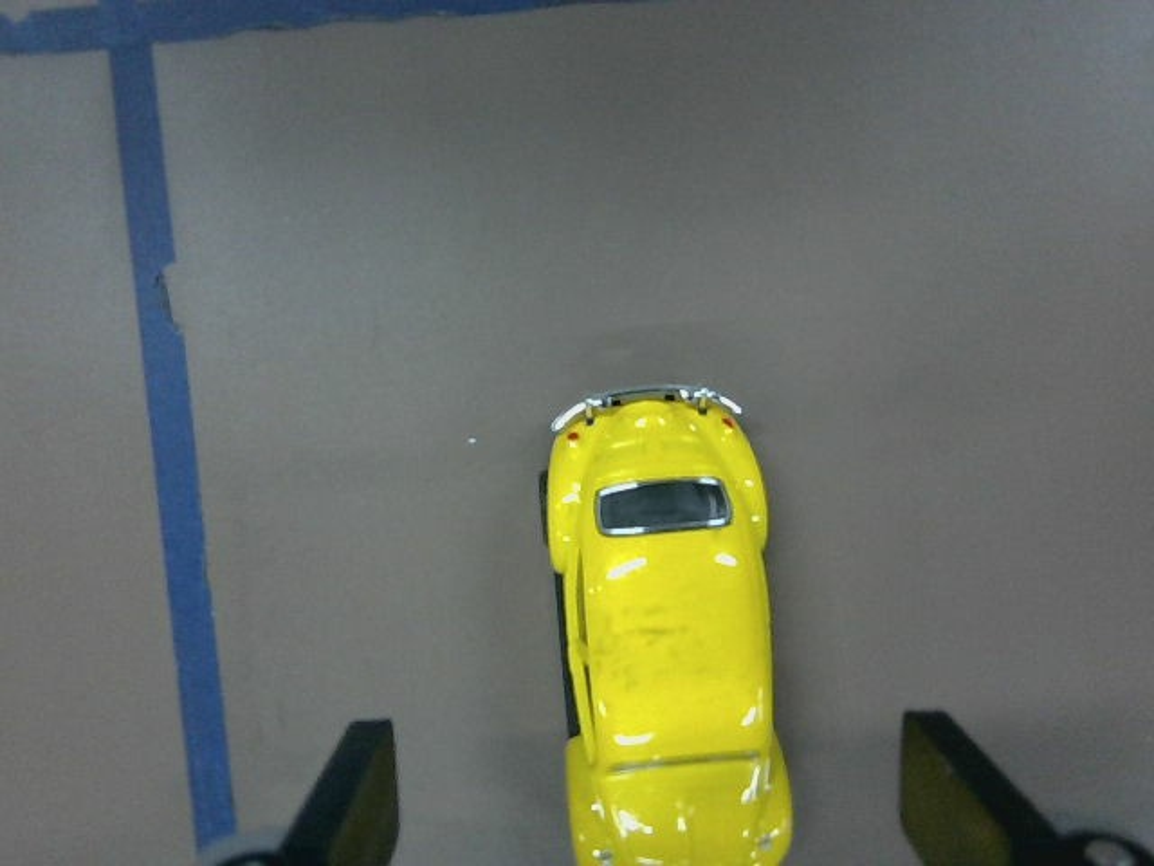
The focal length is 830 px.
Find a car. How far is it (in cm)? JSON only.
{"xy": [655, 504], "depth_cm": 16.4}
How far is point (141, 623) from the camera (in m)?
0.193
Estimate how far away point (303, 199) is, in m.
0.191
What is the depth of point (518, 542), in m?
0.193
